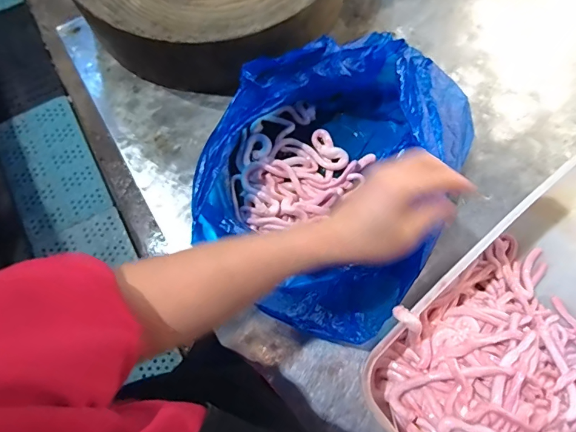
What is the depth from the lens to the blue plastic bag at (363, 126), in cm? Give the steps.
Edge pixels: (404, 39), (270, 316)
True size across the line of sight ~ 37.6 cm
Apparent size = sqrt((404 - 270)**2 + (316 - 39)**2) = 308 px
Focal length ~ 410 px
Depth = focal length * true size / apparent size = 410 * 37.6 / 308 = 50.1 cm
